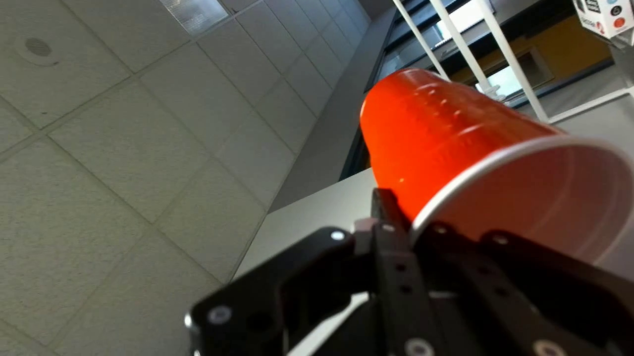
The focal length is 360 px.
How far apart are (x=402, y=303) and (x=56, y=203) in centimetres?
184.6

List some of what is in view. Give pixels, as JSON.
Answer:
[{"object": "cup", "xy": [446, 133]}]

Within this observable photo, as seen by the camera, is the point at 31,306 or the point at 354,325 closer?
the point at 354,325

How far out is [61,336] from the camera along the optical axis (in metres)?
1.40

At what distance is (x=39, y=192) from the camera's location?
1502 millimetres

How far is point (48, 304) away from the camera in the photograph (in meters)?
1.40

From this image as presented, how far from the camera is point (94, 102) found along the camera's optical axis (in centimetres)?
181.7

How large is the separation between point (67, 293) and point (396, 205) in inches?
68.39

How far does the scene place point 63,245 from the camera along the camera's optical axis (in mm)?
1507

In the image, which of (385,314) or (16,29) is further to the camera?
(16,29)

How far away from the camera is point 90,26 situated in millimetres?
1923

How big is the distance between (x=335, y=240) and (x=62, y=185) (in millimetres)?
1842

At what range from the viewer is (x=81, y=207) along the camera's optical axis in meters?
1.61

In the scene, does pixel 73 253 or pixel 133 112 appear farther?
pixel 133 112

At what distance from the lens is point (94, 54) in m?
1.89

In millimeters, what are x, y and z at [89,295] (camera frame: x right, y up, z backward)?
(-961, -491, -1520)

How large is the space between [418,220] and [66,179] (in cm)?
186.7

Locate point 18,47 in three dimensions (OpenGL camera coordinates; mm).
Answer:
(-1335, 584, -1612)
